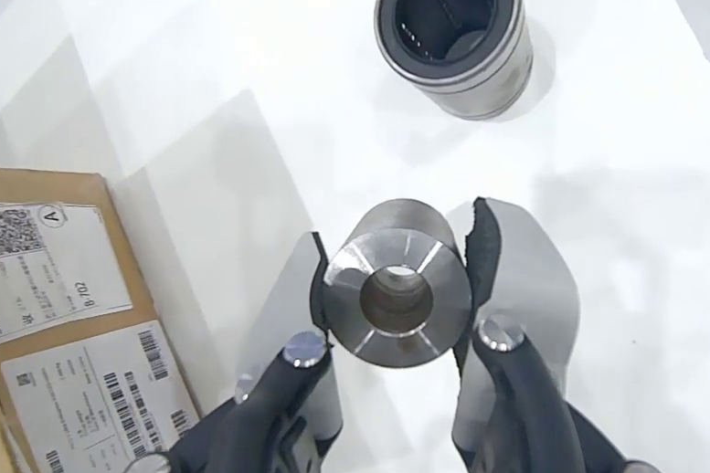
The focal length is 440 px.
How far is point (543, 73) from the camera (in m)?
0.198
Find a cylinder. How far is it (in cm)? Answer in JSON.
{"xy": [450, 19], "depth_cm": 18.8}
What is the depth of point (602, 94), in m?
0.190
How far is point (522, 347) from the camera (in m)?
0.083
